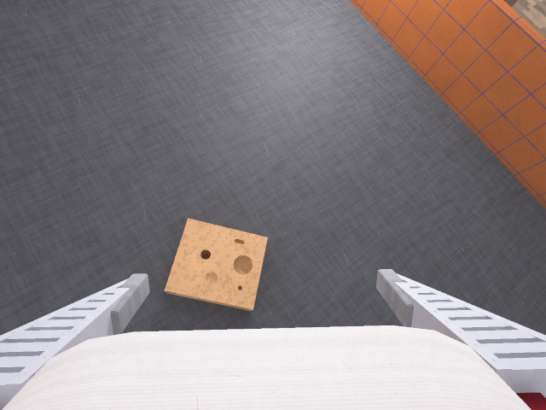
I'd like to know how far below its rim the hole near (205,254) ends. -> 20 millimeters
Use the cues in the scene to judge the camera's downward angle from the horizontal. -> 65 deg
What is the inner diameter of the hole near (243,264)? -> 22 millimeters
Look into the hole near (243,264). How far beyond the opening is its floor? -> 9 millimeters
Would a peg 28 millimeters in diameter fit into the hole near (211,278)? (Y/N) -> N
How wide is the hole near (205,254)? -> 11 millimeters
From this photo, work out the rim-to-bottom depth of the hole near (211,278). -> 3 millimeters
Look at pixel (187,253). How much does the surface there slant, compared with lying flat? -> 0 deg
